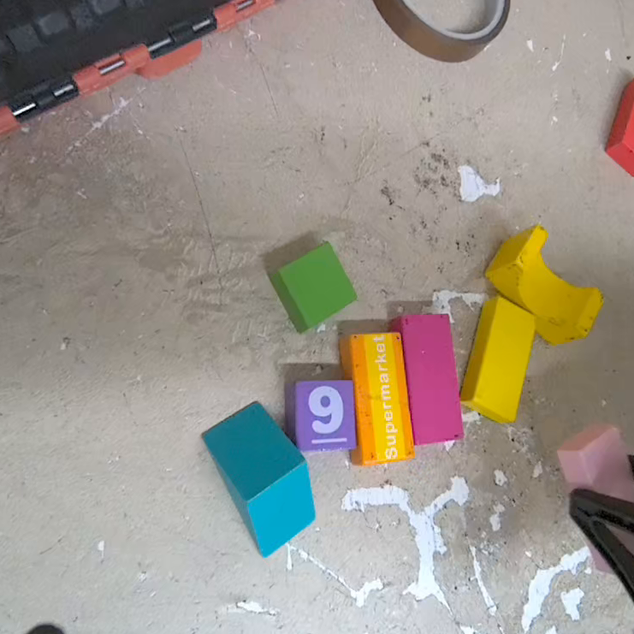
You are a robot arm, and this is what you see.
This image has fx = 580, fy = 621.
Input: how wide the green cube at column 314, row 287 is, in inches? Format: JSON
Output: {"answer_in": 1.3}
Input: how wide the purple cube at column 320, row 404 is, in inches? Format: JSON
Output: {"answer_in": 1.2}
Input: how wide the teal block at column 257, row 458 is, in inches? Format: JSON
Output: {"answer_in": 1.3}
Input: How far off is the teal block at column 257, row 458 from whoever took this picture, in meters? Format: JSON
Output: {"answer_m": 0.243}
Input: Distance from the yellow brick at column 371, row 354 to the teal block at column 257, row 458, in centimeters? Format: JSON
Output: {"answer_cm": 7.2}
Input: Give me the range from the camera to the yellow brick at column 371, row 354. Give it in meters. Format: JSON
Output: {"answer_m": 0.277}
